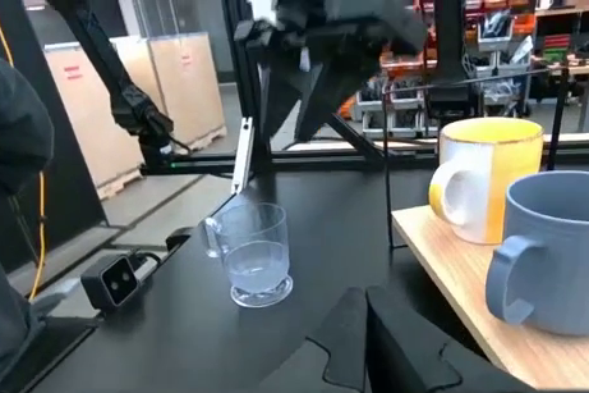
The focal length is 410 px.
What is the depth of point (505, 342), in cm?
27.8
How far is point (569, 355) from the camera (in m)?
0.26
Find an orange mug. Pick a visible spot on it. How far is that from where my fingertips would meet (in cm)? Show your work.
Where the fingertips would meet: at (363, 301), depth ~ 10.9 cm
Orange mug: at (483, 177), depth ~ 34.9 cm
Forward = object depth - fingertip depth = 34.9 - 10.9 = 24.0 cm
Right of the fingertips ~ 12.6 cm
Down from the fingertips ~ -6.4 cm
Distance = sqrt(forward**2 + right**2 + down**2) = sqrt(24.0**2 + 12.6**2 + (-6.4)**2) = 27.9 cm
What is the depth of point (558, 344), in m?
0.27
